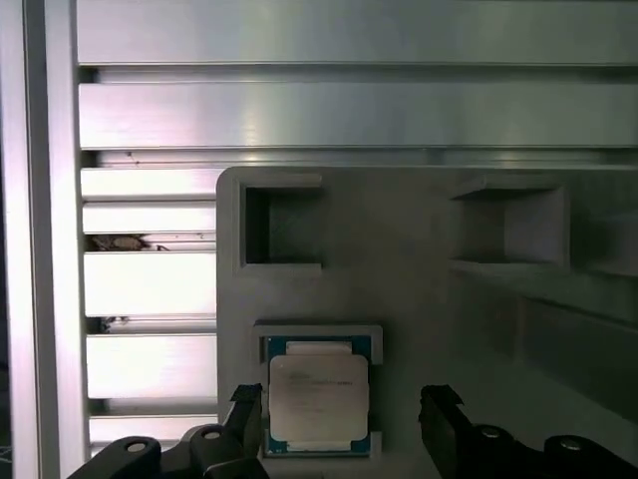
| Euclidean the cpu at <317, 396>–the surface at <189, 113> | 14 centimeters |
| depth reading for the grey tray at <419, 288> | 19 centimeters |
| the surface at <189, 113> camera distance | 19 centimeters |
| distance the surface at <634, 207> to the grey tray at <419, 288> | 11 centimeters |
| depth at the cpu at <317, 396> | 17 centimeters |
| the surface at <346, 337> distance to camera | 17 centimeters |
